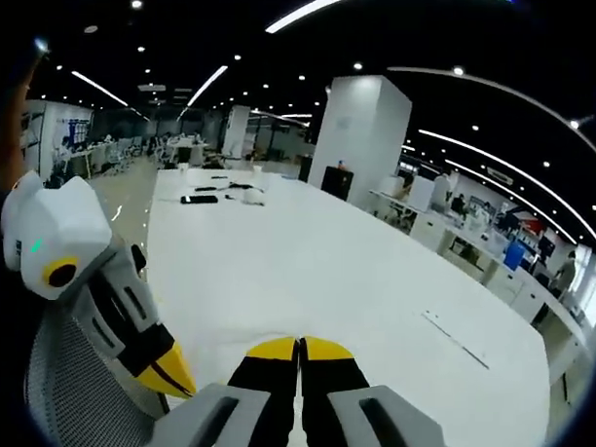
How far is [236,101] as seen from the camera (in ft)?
16.40

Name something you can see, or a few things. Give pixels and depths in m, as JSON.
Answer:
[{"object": "white pillar", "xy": [359, 132], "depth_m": 2.392}, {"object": "long white table", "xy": [307, 270], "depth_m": 0.531}, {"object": "thin strip", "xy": [455, 340], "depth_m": 0.349}]

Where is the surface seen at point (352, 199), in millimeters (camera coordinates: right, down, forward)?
(712, -326, 2642)

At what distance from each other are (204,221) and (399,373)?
686 mm

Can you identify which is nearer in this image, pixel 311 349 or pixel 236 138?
pixel 311 349

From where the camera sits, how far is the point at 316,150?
3.07 m

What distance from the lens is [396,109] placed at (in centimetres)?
233.7

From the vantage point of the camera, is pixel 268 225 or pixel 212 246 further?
pixel 268 225

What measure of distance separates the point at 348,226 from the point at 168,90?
19.072 ft

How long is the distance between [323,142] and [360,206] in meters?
1.12

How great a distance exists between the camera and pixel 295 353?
0.255ft

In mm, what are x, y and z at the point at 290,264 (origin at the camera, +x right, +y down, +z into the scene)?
(-19, 109, 539)

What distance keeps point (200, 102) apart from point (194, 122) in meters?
0.62

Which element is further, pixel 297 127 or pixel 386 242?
pixel 297 127

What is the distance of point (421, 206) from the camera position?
6.757 ft

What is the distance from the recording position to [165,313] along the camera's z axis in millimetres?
282

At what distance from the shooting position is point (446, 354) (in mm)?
304

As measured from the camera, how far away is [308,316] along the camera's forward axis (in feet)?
1.24
